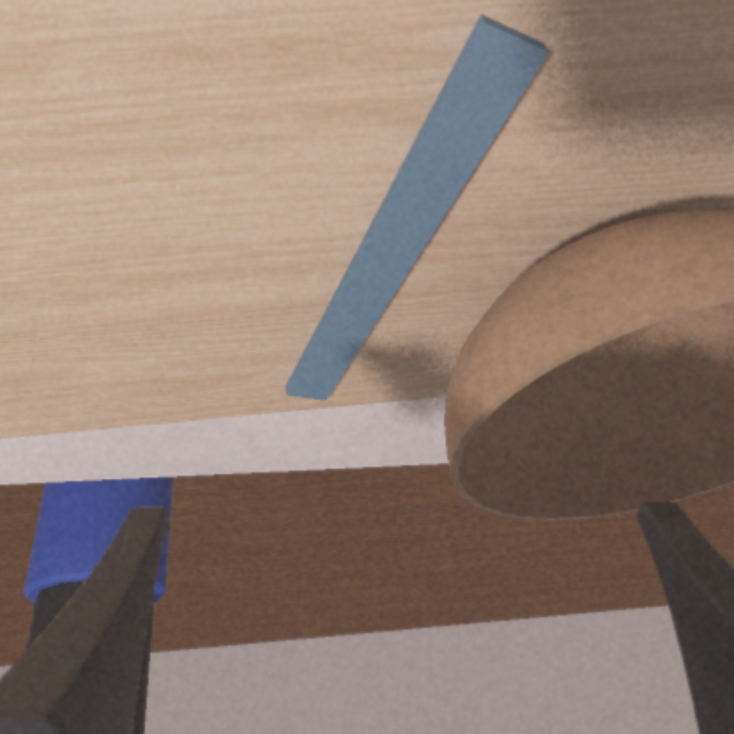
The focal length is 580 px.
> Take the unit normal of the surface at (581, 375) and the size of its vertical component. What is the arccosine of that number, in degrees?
36
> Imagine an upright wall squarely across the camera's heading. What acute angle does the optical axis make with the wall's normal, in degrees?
36
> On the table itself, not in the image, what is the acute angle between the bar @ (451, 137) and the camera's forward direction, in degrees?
29
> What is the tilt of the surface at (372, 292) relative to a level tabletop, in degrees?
0
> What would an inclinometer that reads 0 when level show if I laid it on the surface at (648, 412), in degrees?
55
